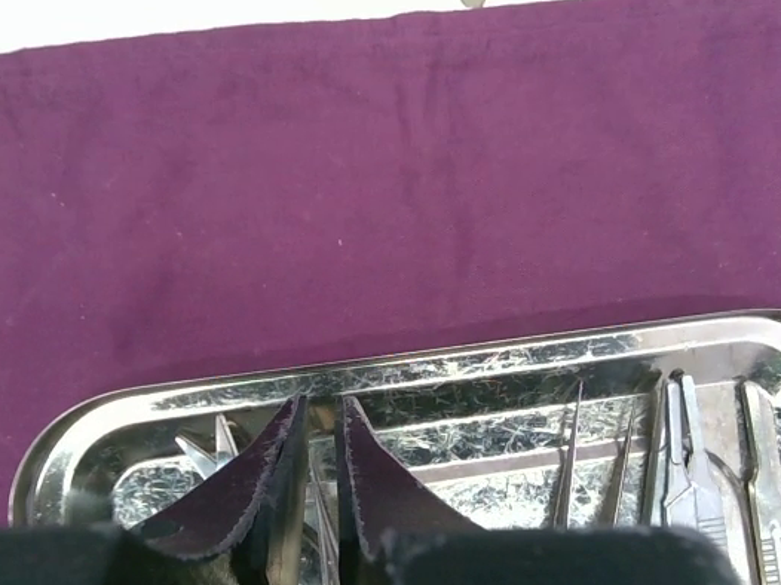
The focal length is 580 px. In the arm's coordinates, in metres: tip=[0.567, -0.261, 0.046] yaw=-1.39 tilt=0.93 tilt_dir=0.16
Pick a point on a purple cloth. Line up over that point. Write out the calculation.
Purple cloth: at (106, 216)
Going straight down, the gripper lands at: (324, 400)
Error right in the image ≈ -0.064 m
Error up in the image ≈ 0.053 m
Image right, in the arm's axes = (cos(yaw), sin(yaw)) = (cos(-1.39), sin(-1.39)) = (0.180, -0.984)
Image up, in the arm's axes = (-sin(yaw), cos(yaw)) = (0.984, 0.180)
Move = error right × image right + error up × image up = -0.064 × (0.180, -0.984) + 0.053 × (0.984, 0.180) = (0.041, 0.073) m
Target = tip + move = (0.567, -0.261) + (0.041, 0.073) = (0.608, -0.188) m
Length of the move = √(0.041² + 0.073²) = 0.084 m
Already lined up (within 0.02 m)? 0.084 ≥ 0.02, so no
